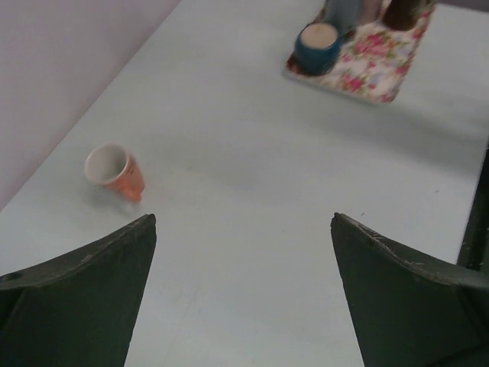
**Question:** Suppose two grippers wait at opposite side edges of the image. Which one, right or left, has the longer reach to the blue mug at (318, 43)?
**Answer:** left

**Question:** Gust hitting the floral tray at (370, 69) on its centre-facing side: would it move right or left in the photo?
**Answer:** right

